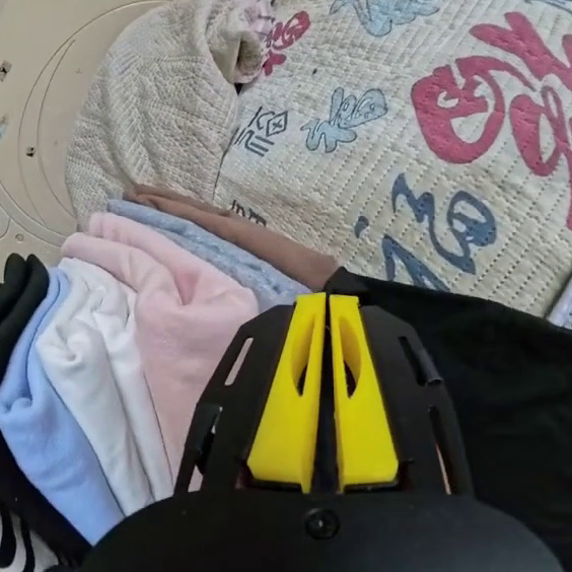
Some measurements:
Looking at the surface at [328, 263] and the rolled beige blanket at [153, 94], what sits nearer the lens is the surface at [328, 263].
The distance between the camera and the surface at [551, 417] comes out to 15.5 cm.
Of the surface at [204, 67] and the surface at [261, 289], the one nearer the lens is the surface at [261, 289].
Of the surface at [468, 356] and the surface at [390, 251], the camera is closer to the surface at [468, 356].
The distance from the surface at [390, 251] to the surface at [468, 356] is 13.8 cm.
